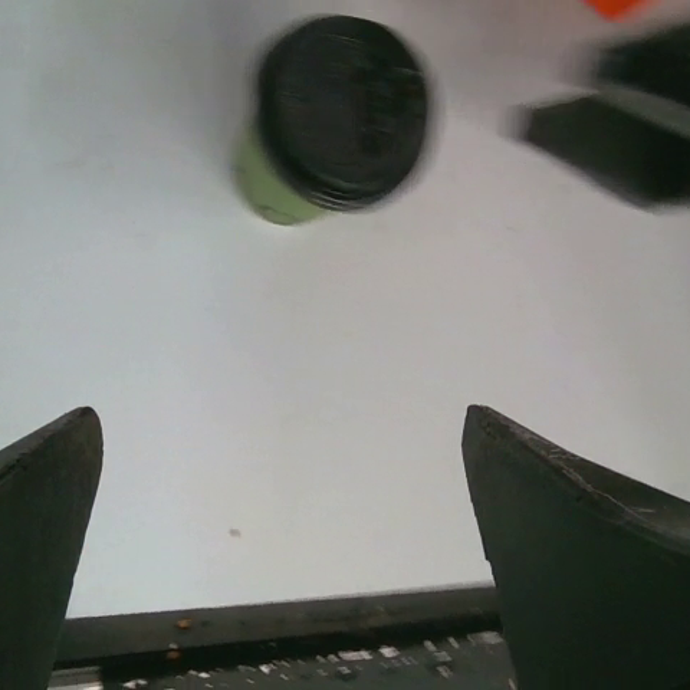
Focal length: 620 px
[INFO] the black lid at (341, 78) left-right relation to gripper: Right
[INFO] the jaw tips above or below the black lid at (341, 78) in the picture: Below
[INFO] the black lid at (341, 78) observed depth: 10.7 inches
